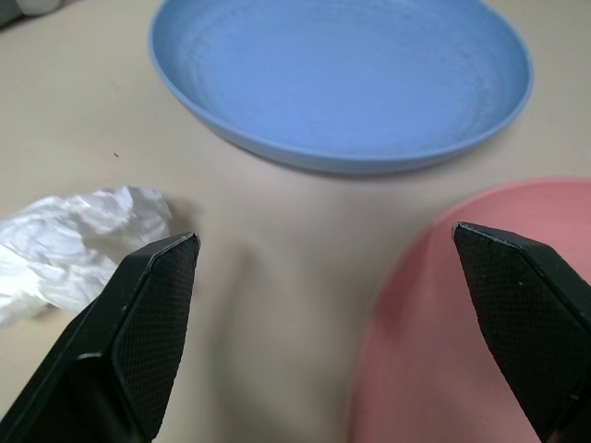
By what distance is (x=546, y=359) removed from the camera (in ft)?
0.215

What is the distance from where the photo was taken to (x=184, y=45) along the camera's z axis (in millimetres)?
196

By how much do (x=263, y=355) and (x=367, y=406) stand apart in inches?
1.37

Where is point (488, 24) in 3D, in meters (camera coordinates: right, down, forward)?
(0.116, -0.116, 0.213)

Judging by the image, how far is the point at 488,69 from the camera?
0.203 metres

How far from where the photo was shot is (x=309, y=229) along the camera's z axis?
0.147 metres

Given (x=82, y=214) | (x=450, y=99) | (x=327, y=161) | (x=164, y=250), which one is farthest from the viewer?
(x=450, y=99)

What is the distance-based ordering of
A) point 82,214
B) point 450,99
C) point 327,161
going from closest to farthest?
point 82,214
point 327,161
point 450,99

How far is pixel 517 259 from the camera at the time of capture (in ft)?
0.244

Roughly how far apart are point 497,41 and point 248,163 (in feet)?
0.535

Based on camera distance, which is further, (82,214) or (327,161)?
(327,161)

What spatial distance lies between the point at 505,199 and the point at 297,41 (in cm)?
15.1

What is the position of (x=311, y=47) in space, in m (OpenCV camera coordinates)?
(0.012, -0.103, 0.215)

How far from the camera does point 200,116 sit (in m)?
0.156

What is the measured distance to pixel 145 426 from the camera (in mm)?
65

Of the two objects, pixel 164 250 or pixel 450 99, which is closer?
pixel 164 250

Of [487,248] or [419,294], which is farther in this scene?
[419,294]

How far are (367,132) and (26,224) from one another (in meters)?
0.139

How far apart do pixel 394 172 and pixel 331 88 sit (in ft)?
0.202

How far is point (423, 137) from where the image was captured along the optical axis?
0.565 feet

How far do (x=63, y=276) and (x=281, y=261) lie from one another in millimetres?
70

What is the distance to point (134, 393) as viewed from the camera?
0.062 m

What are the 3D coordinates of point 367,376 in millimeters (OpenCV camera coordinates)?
(23, 46, 109)
